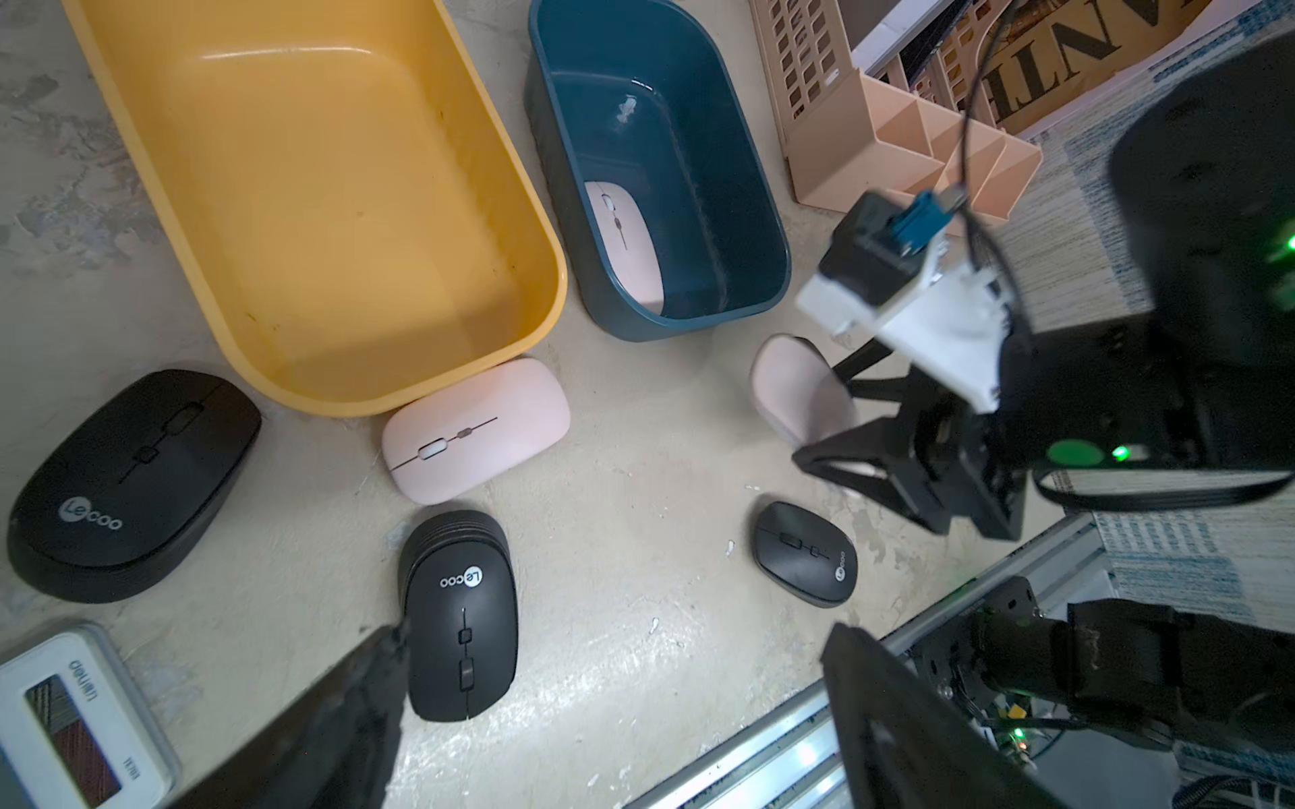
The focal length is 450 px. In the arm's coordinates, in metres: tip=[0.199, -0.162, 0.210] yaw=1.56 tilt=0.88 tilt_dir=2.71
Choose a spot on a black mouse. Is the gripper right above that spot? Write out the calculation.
Black mouse: pixel (456, 591)
Going straight down, the gripper lands at: (490, 589)
Offset right in the image ~ -0.017 m
Offset up in the image ~ 0.000 m
Image right, in the arm's axes = (cos(yaw), sin(yaw)) = (cos(1.56), sin(1.56)) = (0.011, 1.000)
Image up, in the arm's axes = (-sin(yaw), cos(yaw)) = (-1.000, 0.011)
Move = offset right * image right + offset up * image up = -0.017 * (0.011, 1.000) + 0.000 * (-1.000, 0.011) = (0.000, -0.017) m
Goal = tip + move = (0.199, -0.162) + (0.000, -0.017) = (0.199, -0.179) m
Distance to move = sqrt(0.000**2 + (-0.017)**2) = 0.017 m
Lined up (within 0.02 m)? 0.017 < 0.02, so yes
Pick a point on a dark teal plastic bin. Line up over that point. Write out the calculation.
Dark teal plastic bin: pixel (672, 147)
Going straight down, the gripper lands at: (490, 589)
Offset right in the image ~ 0.131 m
Offset up in the image ~ 0.339 m
Image right, in the arm's axes = (cos(yaw), sin(yaw)) = (cos(1.56), sin(1.56)) = (0.011, 1.000)
Image up, in the arm's axes = (-sin(yaw), cos(yaw)) = (-1.000, 0.011)
Move = offset right * image right + offset up * image up = 0.131 * (0.011, 1.000) + 0.339 * (-1.000, 0.011) = (-0.338, 0.135) m
Goal = tip + move = (0.199, -0.162) + (-0.338, 0.135) = (-0.139, -0.027) m
Distance to move = sqrt((-0.338)**2 + 0.135**2) = 0.364 m
Lined up already (within 0.02 m)? 0.364 >= 0.02, so no
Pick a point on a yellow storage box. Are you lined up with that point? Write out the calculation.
Yellow storage box: pixel (353, 217)
Going straight down, the gripper lands at: (490, 589)
Offset right in the image ~ -0.095 m
Offset up in the image ~ 0.200 m
Image right, in the arm's axes = (cos(yaw), sin(yaw)) = (cos(1.56), sin(1.56)) = (0.011, 1.000)
Image up, in the arm's axes = (-sin(yaw), cos(yaw)) = (-1.000, 0.011)
Move = offset right * image right + offset up * image up = -0.095 * (0.011, 1.000) + 0.200 * (-1.000, 0.011) = (-0.201, -0.093) m
Goal = tip + move = (0.199, -0.162) + (-0.201, -0.093) = (-0.002, -0.255) m
Distance to move = sqrt((-0.201)**2 + (-0.093)**2) = 0.221 m
Lined up (within 0.02 m)? 0.221 >= 0.02, so no
